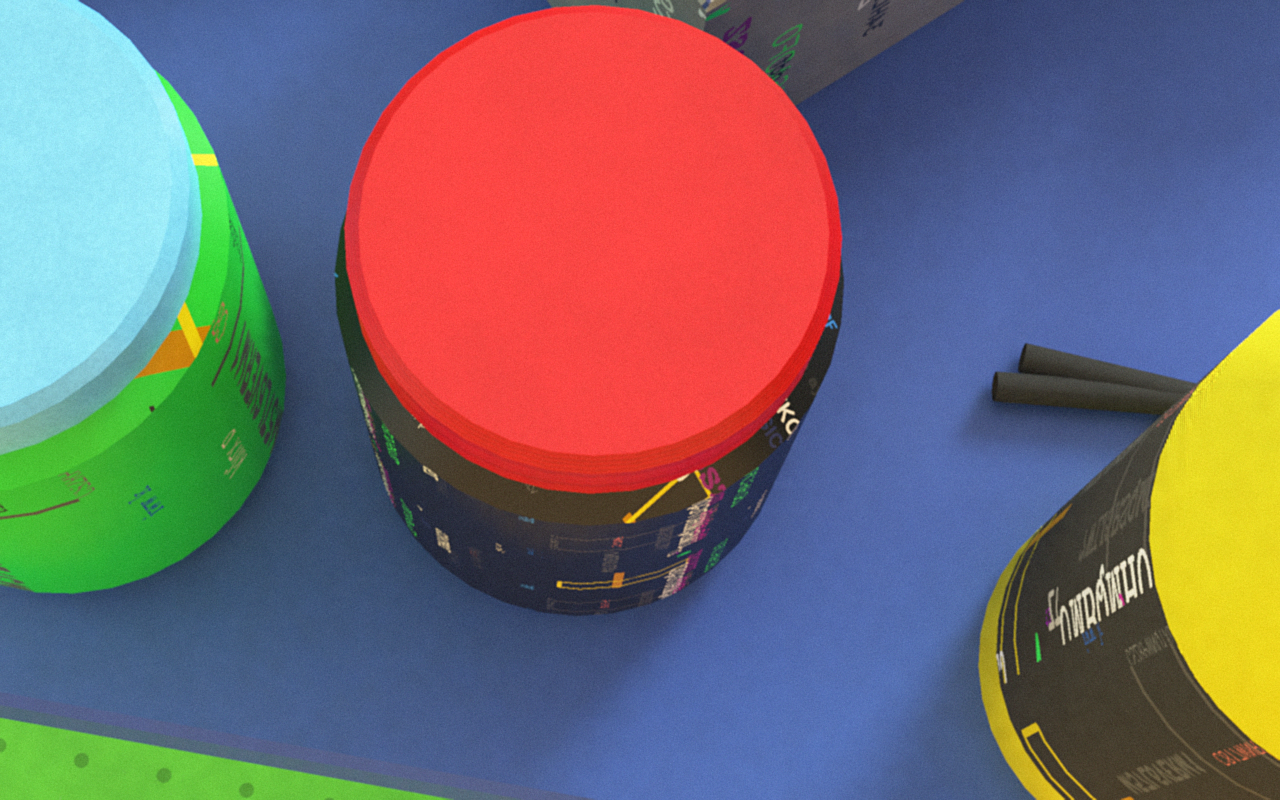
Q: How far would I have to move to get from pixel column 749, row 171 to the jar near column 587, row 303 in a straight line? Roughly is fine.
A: 3 centimetres.
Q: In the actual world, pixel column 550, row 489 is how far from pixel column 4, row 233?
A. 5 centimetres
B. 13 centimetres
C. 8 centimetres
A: C
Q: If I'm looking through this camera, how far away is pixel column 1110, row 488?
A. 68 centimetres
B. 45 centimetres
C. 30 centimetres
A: C
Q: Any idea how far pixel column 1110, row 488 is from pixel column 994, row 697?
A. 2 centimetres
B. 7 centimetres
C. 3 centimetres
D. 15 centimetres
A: B
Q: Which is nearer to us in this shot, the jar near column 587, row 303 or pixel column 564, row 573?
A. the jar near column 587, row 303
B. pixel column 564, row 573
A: A
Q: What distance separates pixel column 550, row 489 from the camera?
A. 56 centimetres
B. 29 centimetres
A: B
